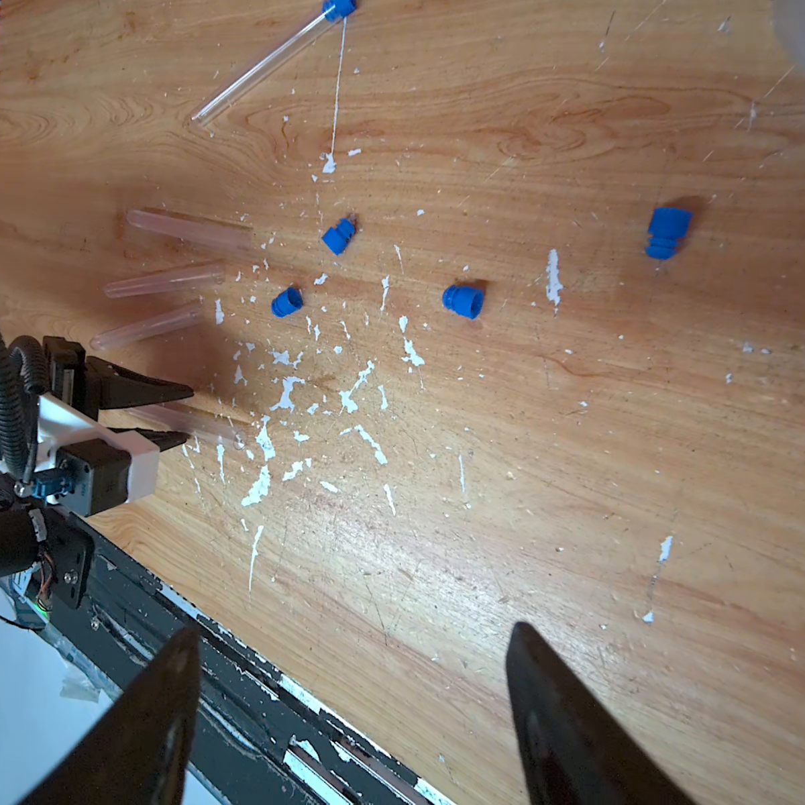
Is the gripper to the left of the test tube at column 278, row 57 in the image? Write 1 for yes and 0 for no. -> 0
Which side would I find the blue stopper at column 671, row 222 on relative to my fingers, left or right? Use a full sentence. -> The lateral correction needed for the blue stopper at column 671, row 222 is to the right.
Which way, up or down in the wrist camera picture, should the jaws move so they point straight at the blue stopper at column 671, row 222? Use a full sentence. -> For pointing at the blue stopper at column 671, row 222, the required shift in the wrist image is up.
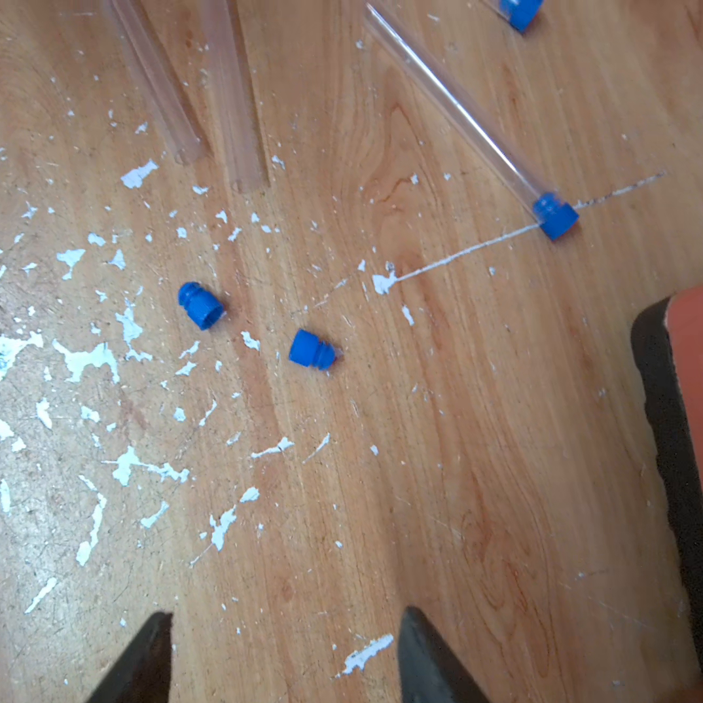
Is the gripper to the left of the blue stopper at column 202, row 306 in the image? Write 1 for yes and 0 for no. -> 0
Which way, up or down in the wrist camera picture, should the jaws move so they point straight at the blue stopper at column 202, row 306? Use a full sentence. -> For pointing at the blue stopper at column 202, row 306, the required shift in the wrist image is up.
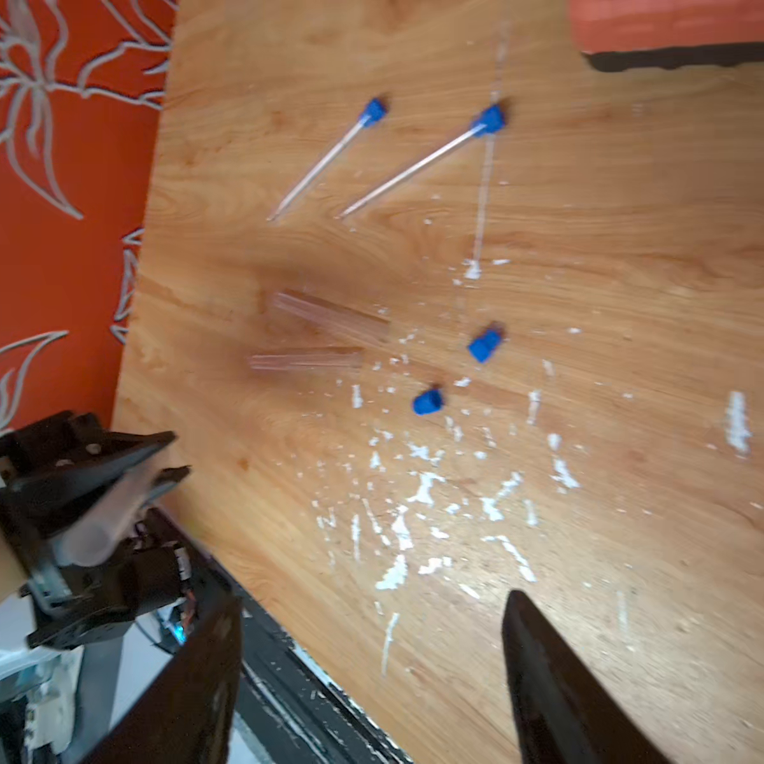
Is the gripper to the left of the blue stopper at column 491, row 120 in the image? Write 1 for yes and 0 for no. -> 1
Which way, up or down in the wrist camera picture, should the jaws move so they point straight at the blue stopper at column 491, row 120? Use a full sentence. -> For pointing at the blue stopper at column 491, row 120, the required shift in the wrist image is up.
